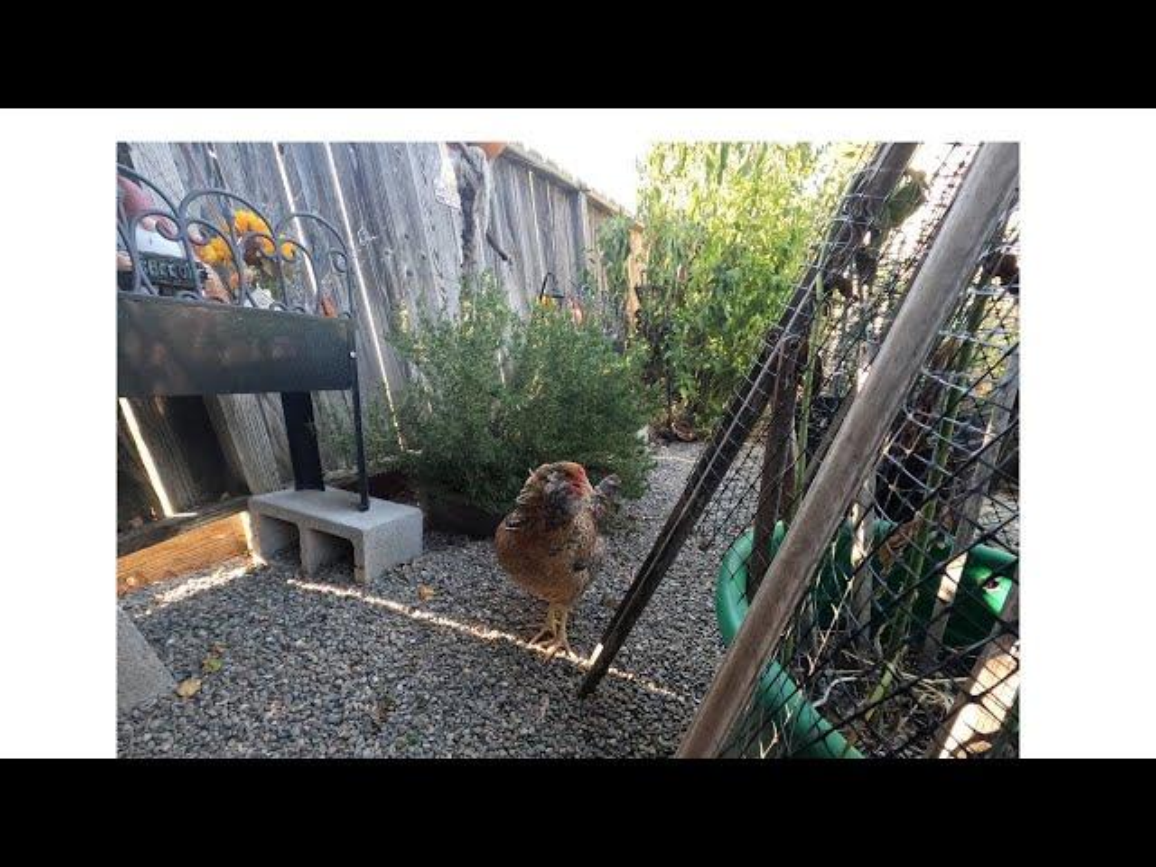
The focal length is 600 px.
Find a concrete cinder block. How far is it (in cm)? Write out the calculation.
Position in the image: (340, 522)
Edges: (250, 513), (419, 542)
Size in the image = √((419 − 250)² + (542 − 513)²) = 171 px
Physical size ≈ 37.0 cm
Depth = focal length × physical size / size in the image = 600 × 37.0 / 171 = 129.8 cm
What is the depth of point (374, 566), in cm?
125.7
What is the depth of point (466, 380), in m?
1.45
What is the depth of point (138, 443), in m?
1.20
